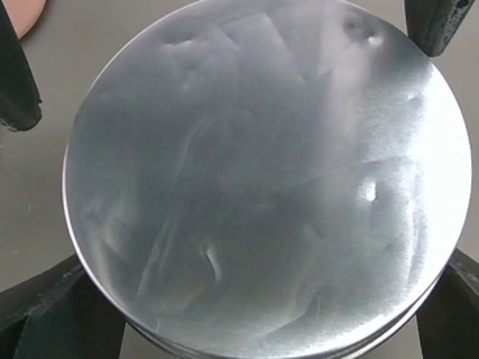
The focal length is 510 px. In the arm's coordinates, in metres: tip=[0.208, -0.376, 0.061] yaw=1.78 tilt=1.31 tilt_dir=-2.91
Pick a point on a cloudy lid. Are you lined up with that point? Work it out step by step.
Cloudy lid: pixel (268, 176)
Spot straight below the gripper: (272, 242)
Error right in the picture ≈ 0.003 m
Error up in the picture ≈ -0.004 m
Picture right, in the arm's axes = (cos(yaw), sin(yaw)) = (cos(1.78), sin(1.78)) = (-0.208, 0.978)
Picture up, in the arm's axes = (-sin(yaw), cos(yaw)) = (-0.978, -0.208)
Move = error right * picture right + error up * picture up = 0.003 * (-0.208, 0.978) + (-0.004) * (-0.978, -0.208) = (0.003, 0.004) m
Target = tip + move = (0.208, -0.376) + (0.003, 0.004) = (0.211, -0.372) m
Length of the move = sqrt(0.003^2 + 0.004^2) = 0.005 m
Lined up (within 0.02 m)? 0.005 < 0.02, so yes
